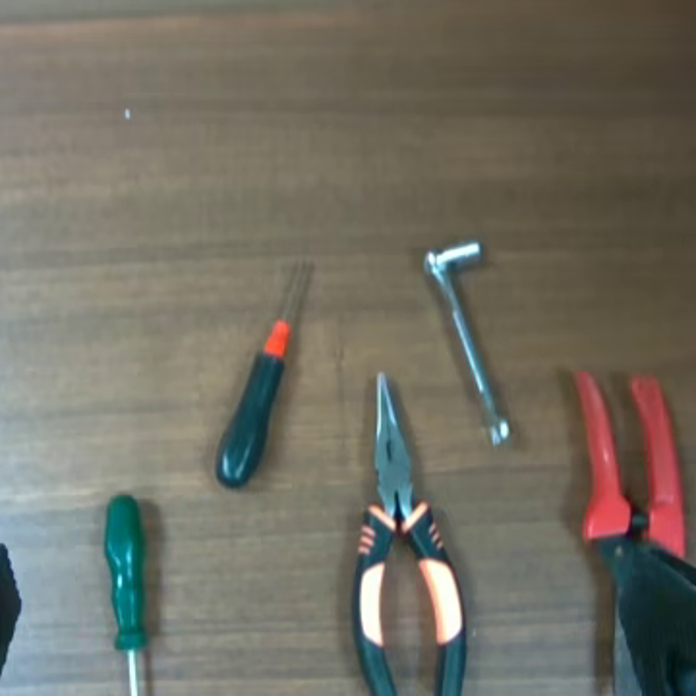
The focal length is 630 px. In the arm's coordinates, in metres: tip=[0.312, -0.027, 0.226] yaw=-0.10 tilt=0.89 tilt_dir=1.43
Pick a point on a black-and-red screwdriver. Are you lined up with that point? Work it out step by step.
Black-and-red screwdriver: pixel (242, 443)
Spot straight below the gripper: (294, 634)
Error right in the image ≈ -0.029 m
Error up in the image ≈ 0.091 m
Image right, in the arm's axes = (cos(yaw), sin(yaw)) = (cos(-0.10), sin(-0.10)) = (0.995, -0.100)
Image up, in the arm's axes = (-sin(yaw), cos(yaw)) = (0.100, 0.995)
Move = error right * image right + error up * image up = -0.029 * (0.995, -0.100) + 0.091 * (0.100, 0.995) = (-0.020, 0.093) m
New position = tip + move = (0.312, -0.027) + (-0.020, 0.093) = (0.292, 0.066) m
Distance to move = sqrt((-0.020)^2 + 0.093^2) = 0.095 m
Lined up (within 0.02 m)? 0.095 >= 0.02, so no
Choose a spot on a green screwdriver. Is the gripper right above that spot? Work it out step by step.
Green screwdriver: pixel (122, 538)
Spot straight below the gripper: (294, 634)
Error right in the image ≈ -0.085 m
Error up in the image ≈ 0.042 m
Image right, in the arm's axes = (cos(yaw), sin(yaw)) = (cos(-0.10), sin(-0.10)) = (0.995, -0.100)
Image up, in the arm's axes = (-sin(yaw), cos(yaw)) = (0.100, 0.995)
Move = error right * image right + error up * image up = -0.085 * (0.995, -0.100) + 0.042 * (0.100, 0.995) = (-0.080, 0.050) m
New position = tip + move = (0.312, -0.027) + (-0.080, 0.050) = (0.232, 0.023) m
Distance to move = sqrt((-0.080)^2 + 0.050^2) = 0.094 m
Lined up (within 0.02 m)? 0.094 >= 0.02, so no
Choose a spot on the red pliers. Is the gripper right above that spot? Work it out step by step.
Red pliers: pixel (613, 521)
Spot straight below the gripper: (294, 634)
Error right in the image ≈ 0.162 m
Error up in the image ≈ 0.052 m
Image right, in the arm's axes = (cos(yaw), sin(yaw)) = (cos(-0.10), sin(-0.10)) = (0.995, -0.100)
Image up, in the arm's axes = (-sin(yaw), cos(yaw)) = (0.100, 0.995)
Move = error right * image right + error up * image up = 0.162 * (0.995, -0.100) + 0.052 * (0.100, 0.995) = (0.166, 0.036) m
New position = tip + move = (0.312, -0.027) + (0.166, 0.036) = (0.478, 0.009) m
Distance to move = sqrt(0.166^2 + 0.036^2) = 0.170 m
Lined up (within 0.02 m)? 0.170 >= 0.02, so no
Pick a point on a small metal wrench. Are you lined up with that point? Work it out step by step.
Small metal wrench: pixel (453, 258)
Spot straight below the gripper: (294, 634)
Error right in the image ≈ 0.095 m
Error up in the image ≈ 0.215 m
Image right, in the arm's axes = (cos(yaw), sin(yaw)) = (cos(-0.10), sin(-0.10)) = (0.995, -0.100)
Image up, in the arm's axes = (-sin(yaw), cos(yaw)) = (0.100, 0.995)
Move = error right * image right + error up * image up = 0.095 * (0.995, -0.100) + 0.215 * (0.100, 0.995) = (0.116, 0.204) m
New position = tip + move = (0.312, -0.027) + (0.116, 0.204) = (0.428, 0.177) m
Distance to move = sqrt(0.116^2 + 0.204^2) = 0.235 m
Lined up (within 0.02 m)? 0.235 >= 0.02, so no
